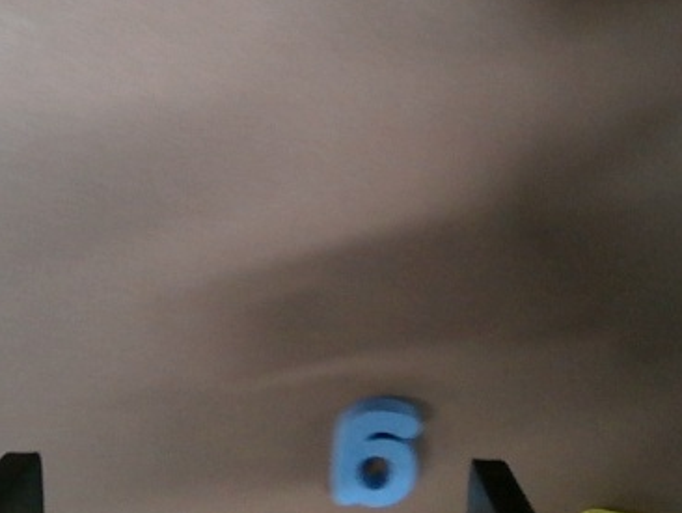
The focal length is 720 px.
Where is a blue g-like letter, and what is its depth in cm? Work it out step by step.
Position in the image: (375, 450)
Edges: (372, 506), (379, 398)
Size in pixels = √((379 - 372)² + (506 - 398)²) = 108 px
True size ≈ 3.3 cm
Distance from the camera = focal length × true size / size in pixels = 720 × 3.3 / 108 = 22.0 cm
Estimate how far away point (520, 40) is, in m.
0.183
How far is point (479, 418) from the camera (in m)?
0.214
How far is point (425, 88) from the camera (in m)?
0.187
